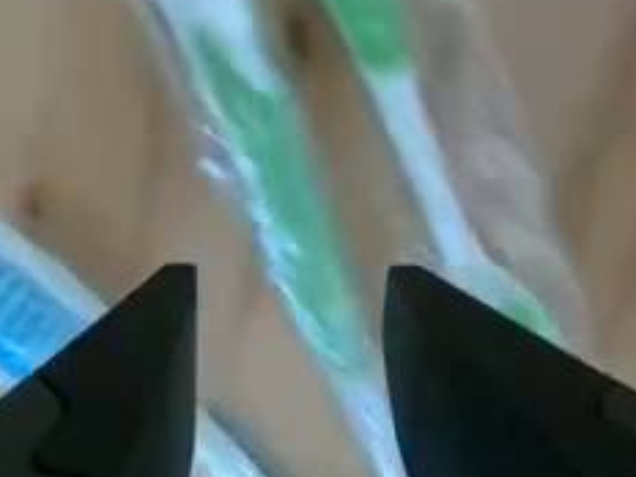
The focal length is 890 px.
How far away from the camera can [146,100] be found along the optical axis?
0.422ft

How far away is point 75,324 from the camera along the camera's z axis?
0.138 metres

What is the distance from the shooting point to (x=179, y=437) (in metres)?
0.088

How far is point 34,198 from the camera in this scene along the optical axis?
0.433 ft

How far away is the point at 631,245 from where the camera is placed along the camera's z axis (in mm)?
147

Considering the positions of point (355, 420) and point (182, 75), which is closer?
point (182, 75)

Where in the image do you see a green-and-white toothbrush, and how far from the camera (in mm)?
(250,132), 132 mm

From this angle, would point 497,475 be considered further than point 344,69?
No

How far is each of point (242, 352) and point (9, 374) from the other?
0.038 m

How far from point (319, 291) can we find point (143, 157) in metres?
0.035

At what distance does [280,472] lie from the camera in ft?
0.506

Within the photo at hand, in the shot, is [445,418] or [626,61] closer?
[445,418]

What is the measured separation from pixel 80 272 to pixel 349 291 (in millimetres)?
42

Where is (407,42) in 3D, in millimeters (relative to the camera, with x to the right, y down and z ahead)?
(13, -29, 130)

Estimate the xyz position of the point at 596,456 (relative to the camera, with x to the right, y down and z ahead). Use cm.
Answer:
(1.9, 1.5, 6.6)

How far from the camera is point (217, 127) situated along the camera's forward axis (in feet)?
0.431

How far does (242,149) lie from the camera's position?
0.437ft

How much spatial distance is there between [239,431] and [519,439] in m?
0.084
